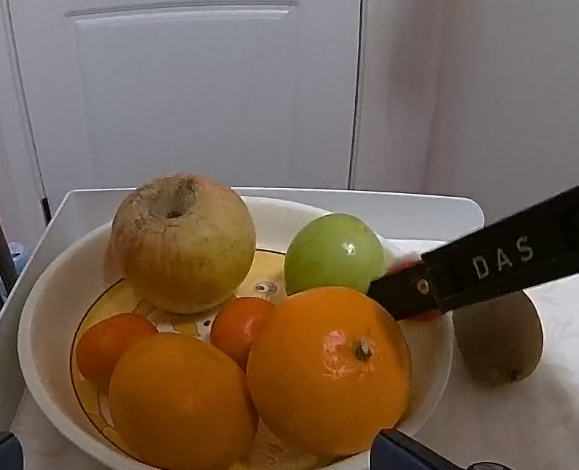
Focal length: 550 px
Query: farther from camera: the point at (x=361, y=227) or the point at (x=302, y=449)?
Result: point at (x=361, y=227)
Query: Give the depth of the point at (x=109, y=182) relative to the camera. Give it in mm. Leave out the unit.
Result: 1292
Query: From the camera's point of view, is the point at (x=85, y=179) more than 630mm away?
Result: yes
